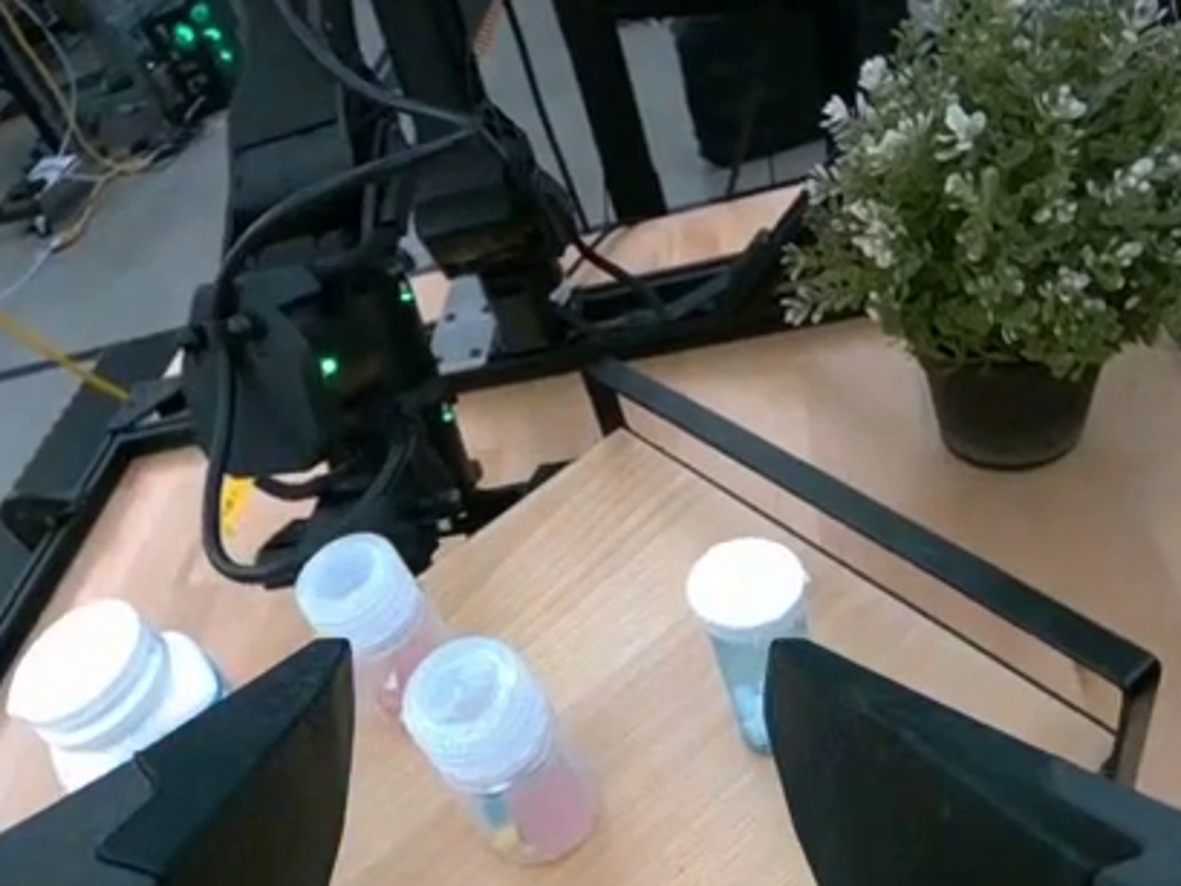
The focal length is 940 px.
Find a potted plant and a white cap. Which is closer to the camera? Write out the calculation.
Potted plant: at (1049, 180), depth ≈ 33.3 cm
White cap: at (480, 714), depth ≈ 22.0 cm
Depths: 22.0 < 33.3
Closer to the camera: white cap
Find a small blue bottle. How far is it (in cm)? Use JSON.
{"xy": [749, 578], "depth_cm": 21.5}
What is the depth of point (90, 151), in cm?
460.3
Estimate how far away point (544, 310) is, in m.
0.64
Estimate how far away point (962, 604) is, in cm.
25.2
